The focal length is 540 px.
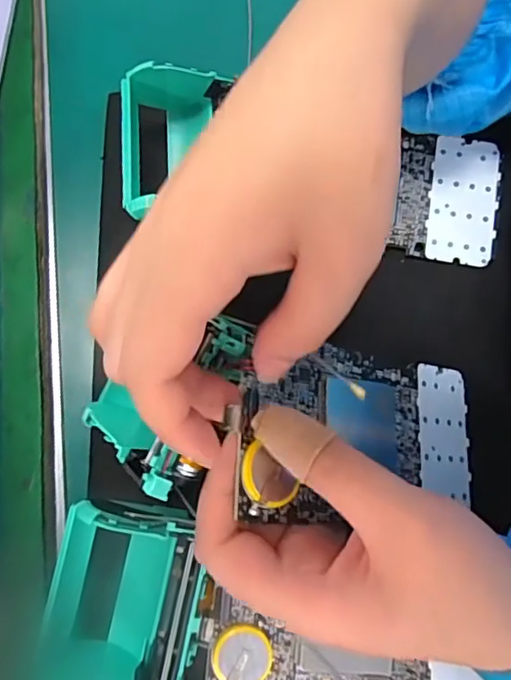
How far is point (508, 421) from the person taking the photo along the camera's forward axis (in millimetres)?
271

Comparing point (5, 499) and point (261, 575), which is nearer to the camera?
point (261, 575)

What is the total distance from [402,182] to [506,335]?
92 millimetres

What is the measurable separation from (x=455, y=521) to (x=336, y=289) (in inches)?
3.48

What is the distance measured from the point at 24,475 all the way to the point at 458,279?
229mm

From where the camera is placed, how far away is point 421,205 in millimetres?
277

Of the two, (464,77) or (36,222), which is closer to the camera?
(464,77)

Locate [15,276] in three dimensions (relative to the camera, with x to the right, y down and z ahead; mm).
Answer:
(-119, -31, 254)

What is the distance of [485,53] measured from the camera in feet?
0.73

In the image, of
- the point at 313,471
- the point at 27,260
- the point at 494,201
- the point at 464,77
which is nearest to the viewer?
the point at 313,471

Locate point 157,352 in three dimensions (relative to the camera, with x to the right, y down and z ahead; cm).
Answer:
(-2.7, 0.3, 14.2)

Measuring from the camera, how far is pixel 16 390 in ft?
0.80

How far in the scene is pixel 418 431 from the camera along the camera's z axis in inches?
9.64

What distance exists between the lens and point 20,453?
9.44 inches

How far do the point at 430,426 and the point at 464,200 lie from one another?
0.12m

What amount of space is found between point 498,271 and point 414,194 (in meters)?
0.06

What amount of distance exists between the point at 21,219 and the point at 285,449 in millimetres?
179

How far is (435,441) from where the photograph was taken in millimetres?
250

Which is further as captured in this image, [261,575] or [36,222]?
[36,222]

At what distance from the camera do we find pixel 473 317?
0.914 feet

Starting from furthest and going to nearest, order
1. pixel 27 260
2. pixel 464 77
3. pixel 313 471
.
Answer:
pixel 27 260 → pixel 464 77 → pixel 313 471

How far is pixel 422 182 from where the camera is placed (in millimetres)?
278

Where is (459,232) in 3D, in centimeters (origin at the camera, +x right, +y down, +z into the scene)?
(10.2, -5.5, 27.9)
